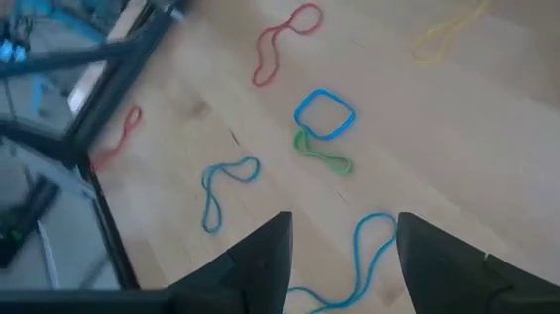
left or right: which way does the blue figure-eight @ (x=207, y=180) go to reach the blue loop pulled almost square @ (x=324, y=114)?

Right

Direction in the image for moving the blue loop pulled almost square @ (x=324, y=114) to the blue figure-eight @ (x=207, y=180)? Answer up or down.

Down

